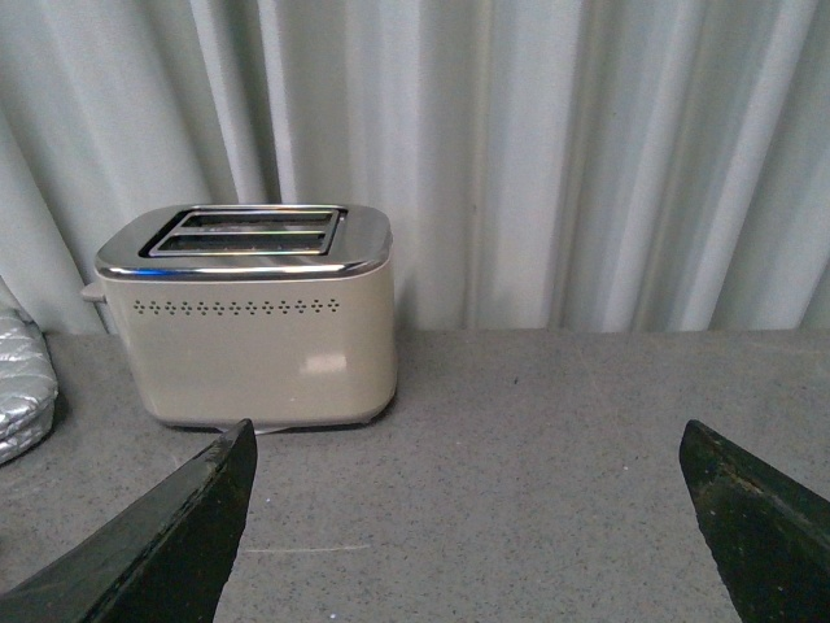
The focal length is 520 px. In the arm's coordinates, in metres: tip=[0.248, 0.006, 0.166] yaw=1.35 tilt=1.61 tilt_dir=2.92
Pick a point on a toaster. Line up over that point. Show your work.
Toaster: pixel (252, 319)
Spot straight below the gripper: below the picture
Gap right in the picture: about -0.149 m
Gap up in the picture: about 0.300 m
Picture right, in the arm's axes = (cos(yaw), sin(yaw)) = (cos(1.35), sin(1.35)) = (0.219, 0.976)
Picture up, in the arm's axes = (-sin(yaw), cos(yaw)) = (-0.976, 0.219)
Move = gap right * picture right + gap up * picture up = -0.149 * (0.219, 0.976) + 0.300 * (-0.976, 0.219) = (-0.325, -0.080) m
New position = tip + move = (0.248, 0.006) + (-0.325, -0.080) = (-0.077, -0.074) m
Distance to move = sqrt((-0.325)^2 + (-0.080)^2) = 0.335 m
Already lined up (within 0.02 m)? 0.335 >= 0.02, so no
